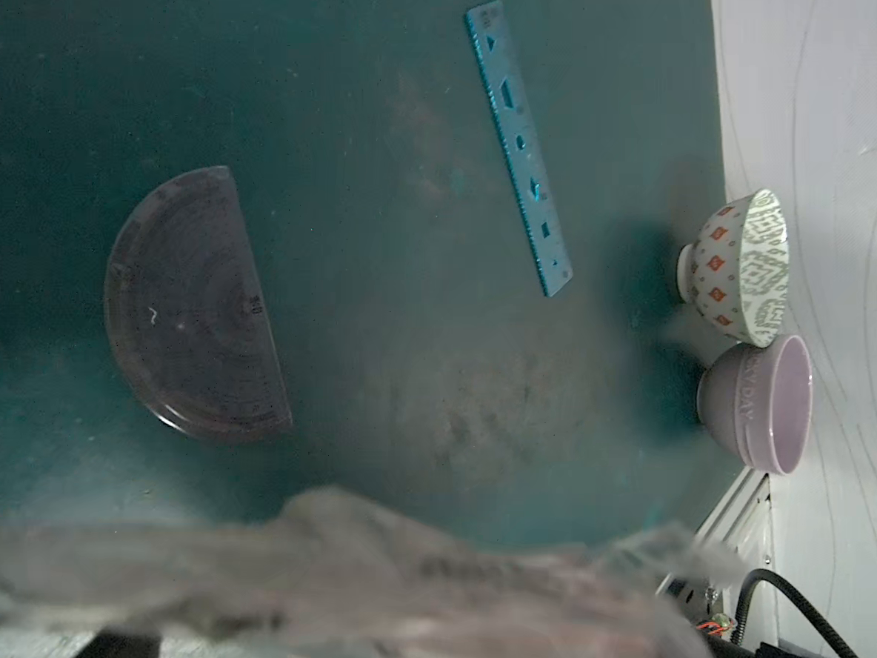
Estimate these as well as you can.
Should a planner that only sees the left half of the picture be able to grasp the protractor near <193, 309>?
Yes
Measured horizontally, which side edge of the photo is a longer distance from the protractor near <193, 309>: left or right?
Right
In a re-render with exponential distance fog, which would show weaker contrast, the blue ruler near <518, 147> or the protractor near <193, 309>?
The blue ruler
